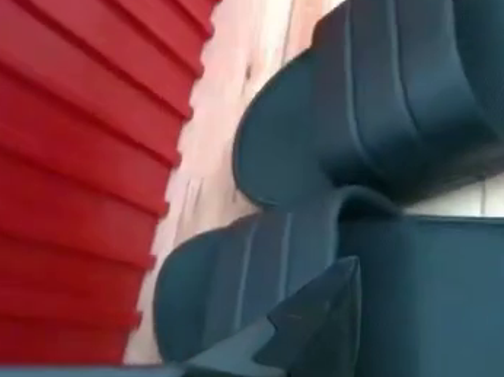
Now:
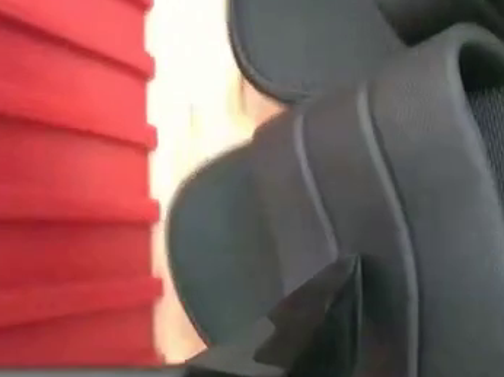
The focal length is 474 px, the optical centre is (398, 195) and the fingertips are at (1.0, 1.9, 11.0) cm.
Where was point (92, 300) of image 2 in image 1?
[90, 317]
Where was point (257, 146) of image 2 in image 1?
[227, 233]
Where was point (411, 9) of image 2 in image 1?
[337, 167]
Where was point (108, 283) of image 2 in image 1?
[104, 309]
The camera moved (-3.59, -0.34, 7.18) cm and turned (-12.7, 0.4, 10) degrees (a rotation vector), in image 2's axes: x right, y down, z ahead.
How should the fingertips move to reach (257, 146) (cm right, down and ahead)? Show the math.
Match in image 1: (227, 233)
Lens distortion: small
Corrected for the turn = (227, 233) rotated by (12.7, -0.4, -10) degrees = (223, 158)
Disparity in x = 223 − 257 = -34 px
Pixels from centre = 223 − 398 = -175 px
Depth = (focal length × move right − pixels from centre × move ahead) / disparity = (474 × (-3.59) − (-175) × 7.18) / (-34) = (-1701.66 − (-1256.5)) / (-34) = -445.16 / (-34) = 13.1 cm
Right of the camera = (x − centre x) × depth / focal length = (257 − 398) × 13.1 / 474 = -3.9 cm
Down from the camera = (y − centre y) × depth / focal length = (146 − 195) × 13.1 / 474 = -1.4 cm
From the fingertips = (right, down, depth) − fingertips = (-3.9, -1.4, 13.1) − (1.0, 1.9, 11.0) = (-4.9, -3.3, 2.1) cm
Between the fingers? no
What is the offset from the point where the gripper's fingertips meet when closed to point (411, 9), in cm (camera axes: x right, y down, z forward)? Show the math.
Match in image 1: (337, 167)
Lens distortion: small
Corrected for the turn = (337, 167) rotated by (12.7, -0.4, -10) degrees = (318, 71)
Disparity in x = 318 − 411 = -93 px
Pixels from centre = 318 − 398 = -80 px
Depth = (focal length × move right − pixels from centre × move ahead) / disparity = (474 × (-3.59) − (-80) × 7.18) / (-93) = (-1701.66 − (-574.4)) / (-93) = -1127.26 / (-93) = 12.1 cm
Right of the camera = (x − centre x) × depth / focal length = (411 − 398) × 12.1 / 474 = 0.3 cm
Down from the camera = (y − centre y) × depth / focal length = (9 − 195) × 12.1 / 474 = -4.7 cm
From the fingertips = (right, down, depth) − fingertips = (0.3, -4.7, 12.1) − (1.0, 1.9, 11.0) = (-0.7, -6.6, 1.1) cm
Between the fingers? no
